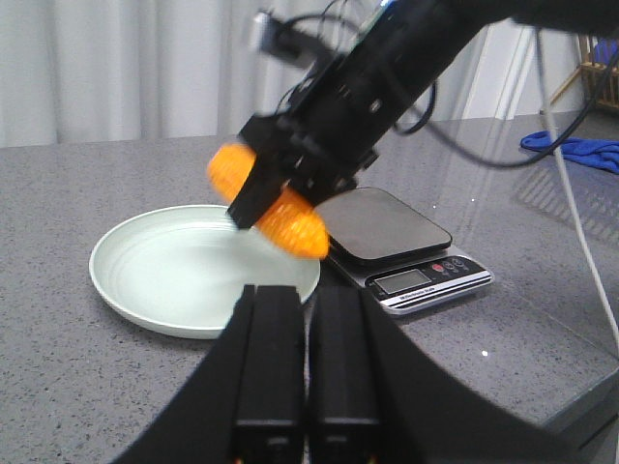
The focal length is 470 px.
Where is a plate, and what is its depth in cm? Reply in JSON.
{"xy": [172, 268], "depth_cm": 43.8}
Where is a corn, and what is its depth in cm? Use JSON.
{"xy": [291, 222], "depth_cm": 36.7}
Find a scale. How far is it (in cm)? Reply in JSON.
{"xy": [390, 250], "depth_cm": 46.1}
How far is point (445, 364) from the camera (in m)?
0.376
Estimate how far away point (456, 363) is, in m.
0.378
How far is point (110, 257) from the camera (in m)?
0.423
